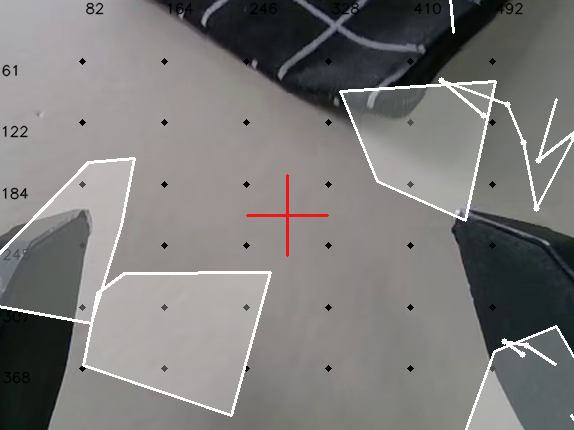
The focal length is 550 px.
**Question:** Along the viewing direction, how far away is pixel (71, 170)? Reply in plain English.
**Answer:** About 0.159 meters from the camera.

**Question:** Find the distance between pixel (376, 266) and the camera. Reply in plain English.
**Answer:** 0.168 meters or so.

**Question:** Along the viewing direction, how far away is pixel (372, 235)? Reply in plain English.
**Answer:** Close to 0.174 meters.

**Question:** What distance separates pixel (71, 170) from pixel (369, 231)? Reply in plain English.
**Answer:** That's roughly 0.093 meters.

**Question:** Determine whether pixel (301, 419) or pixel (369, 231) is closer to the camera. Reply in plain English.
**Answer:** Pixel (301, 419), I think.

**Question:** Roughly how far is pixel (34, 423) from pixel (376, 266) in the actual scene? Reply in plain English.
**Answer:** About 0.115 meters apart.

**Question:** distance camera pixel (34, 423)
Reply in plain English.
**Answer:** That's 0.072 meters.

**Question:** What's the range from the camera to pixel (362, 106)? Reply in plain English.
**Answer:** Estimated at 0.184 meters.

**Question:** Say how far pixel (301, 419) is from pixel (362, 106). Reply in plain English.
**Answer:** Somewhere around 0.100 meters.

